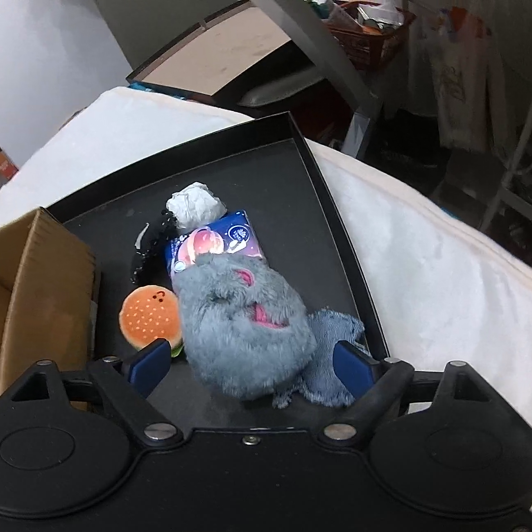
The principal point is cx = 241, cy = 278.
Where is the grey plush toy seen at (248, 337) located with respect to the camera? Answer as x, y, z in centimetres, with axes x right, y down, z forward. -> (0.0, 3.1, 14.2)
